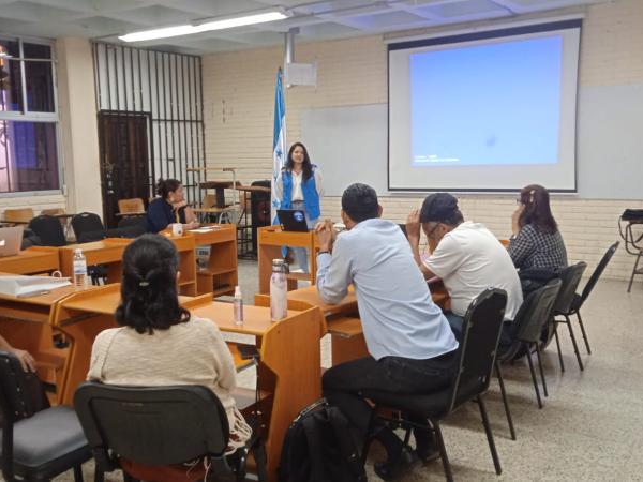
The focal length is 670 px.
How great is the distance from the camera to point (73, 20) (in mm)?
7488

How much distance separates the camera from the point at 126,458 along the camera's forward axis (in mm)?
2032

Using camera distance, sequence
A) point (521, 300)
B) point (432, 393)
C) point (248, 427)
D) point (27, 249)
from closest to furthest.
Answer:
1. point (248, 427)
2. point (432, 393)
3. point (521, 300)
4. point (27, 249)

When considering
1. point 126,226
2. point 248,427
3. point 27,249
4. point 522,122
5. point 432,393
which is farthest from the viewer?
point 522,122

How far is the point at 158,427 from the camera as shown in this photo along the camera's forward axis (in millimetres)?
1914

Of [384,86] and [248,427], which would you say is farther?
[384,86]

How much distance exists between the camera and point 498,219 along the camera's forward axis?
7938mm

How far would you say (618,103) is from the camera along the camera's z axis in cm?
712

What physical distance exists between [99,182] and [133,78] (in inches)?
61.4

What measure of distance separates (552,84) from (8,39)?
254 inches

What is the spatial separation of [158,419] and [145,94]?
8.27m

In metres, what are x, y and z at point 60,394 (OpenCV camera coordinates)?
(-1.26, 0.74, 3.22)

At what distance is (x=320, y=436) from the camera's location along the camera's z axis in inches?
98.3

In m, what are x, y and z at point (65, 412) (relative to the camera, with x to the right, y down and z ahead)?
(-0.96, 0.65, 2.50)

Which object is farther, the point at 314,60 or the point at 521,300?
the point at 314,60

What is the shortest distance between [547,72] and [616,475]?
551cm

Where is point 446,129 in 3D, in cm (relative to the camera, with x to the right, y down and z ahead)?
(153, -137, 819)

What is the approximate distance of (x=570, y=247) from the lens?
7544mm

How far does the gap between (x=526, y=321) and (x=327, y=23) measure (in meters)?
5.93

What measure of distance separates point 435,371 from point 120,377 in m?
1.23

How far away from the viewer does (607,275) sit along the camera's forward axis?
7.37m

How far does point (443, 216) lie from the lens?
137 inches

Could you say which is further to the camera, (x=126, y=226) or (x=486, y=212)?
(x=486, y=212)
